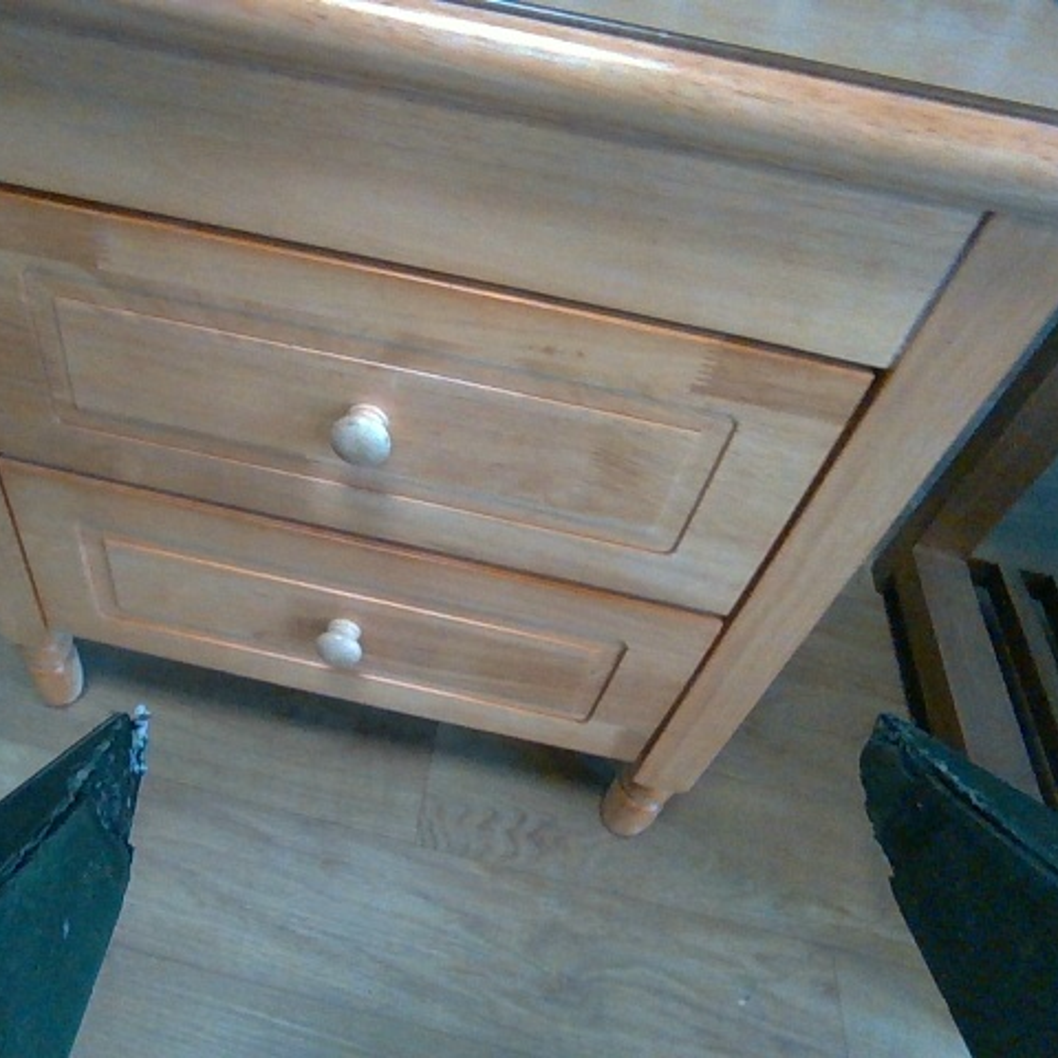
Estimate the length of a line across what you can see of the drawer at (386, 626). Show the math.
Physical size ≈ 36.9 cm
Edges: (25, 545), (676, 691)
Apparent size = √((676 - 25)² + (691 - 545)²) = 667 px
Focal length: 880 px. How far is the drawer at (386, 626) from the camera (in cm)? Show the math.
Distance from the camera = focal length × physical size / apparent size = 880 × 36.9 / 667 = 48.7 cm
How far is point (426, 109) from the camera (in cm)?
27.6
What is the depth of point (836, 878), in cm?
61.2
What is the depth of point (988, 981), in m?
0.080
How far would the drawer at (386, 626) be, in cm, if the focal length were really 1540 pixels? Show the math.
Distance from the camera = focal length × physical size / apparent size = 1540 × 36.9 / 667 = 85.2 cm
